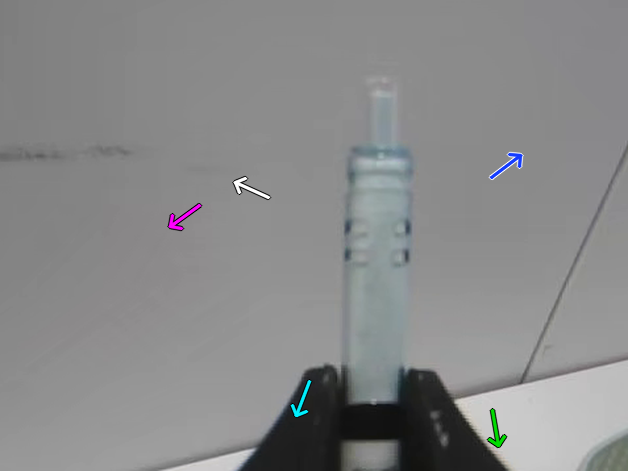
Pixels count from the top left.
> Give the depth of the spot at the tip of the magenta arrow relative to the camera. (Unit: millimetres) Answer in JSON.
{"value_mm": 239}
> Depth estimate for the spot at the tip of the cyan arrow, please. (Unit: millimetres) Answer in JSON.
{"value_mm": 98}
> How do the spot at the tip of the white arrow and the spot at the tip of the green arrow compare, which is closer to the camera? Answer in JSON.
{"value": "spot at the tip of the white arrow"}
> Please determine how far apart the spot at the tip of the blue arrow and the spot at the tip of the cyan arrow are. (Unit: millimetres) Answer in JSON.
{"value_mm": 220}
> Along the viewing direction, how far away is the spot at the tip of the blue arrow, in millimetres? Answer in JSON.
{"value_mm": 286}
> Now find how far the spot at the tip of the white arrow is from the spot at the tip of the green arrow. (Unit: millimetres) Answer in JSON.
{"value_mm": 216}
